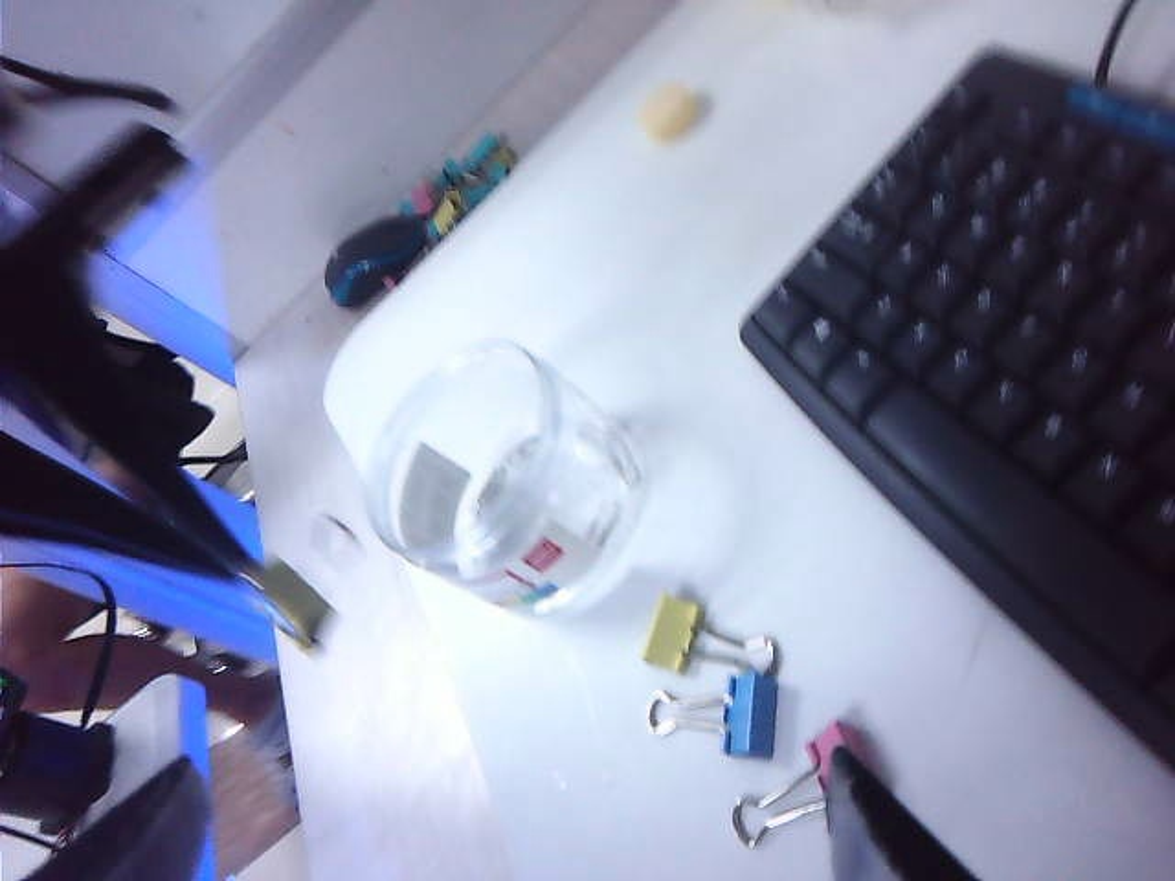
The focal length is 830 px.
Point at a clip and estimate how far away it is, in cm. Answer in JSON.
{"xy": [674, 628], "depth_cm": 30.9}
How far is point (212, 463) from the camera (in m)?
1.889
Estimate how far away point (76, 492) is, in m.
0.193
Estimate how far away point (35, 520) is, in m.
0.188
